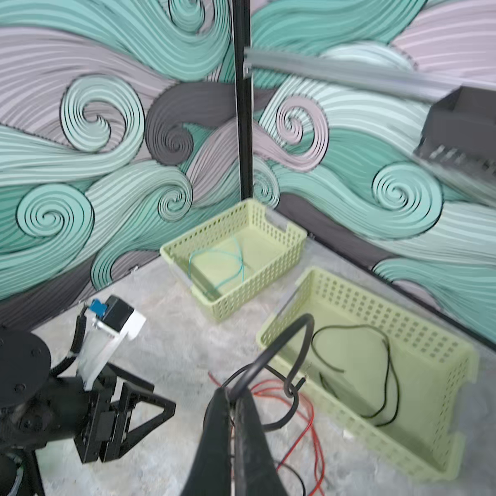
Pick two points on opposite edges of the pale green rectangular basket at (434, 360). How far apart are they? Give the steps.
Actual size ≈ 21.9 cm
Opposite edges: (342, 426), (418, 317)
Apparent size = √((418 − 342)² + (426 − 317)²) = 133 px
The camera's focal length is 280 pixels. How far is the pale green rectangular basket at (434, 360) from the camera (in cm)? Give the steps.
Depth = focal length × actual size / apparent size = 280 × 21.9 / 133 = 46.1 cm
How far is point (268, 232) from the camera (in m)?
0.750
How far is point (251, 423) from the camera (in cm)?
7.6
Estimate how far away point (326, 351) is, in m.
0.543
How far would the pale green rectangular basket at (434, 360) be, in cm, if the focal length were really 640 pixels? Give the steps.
Depth = focal length × actual size / apparent size = 640 × 21.9 / 133 = 105.4 cm
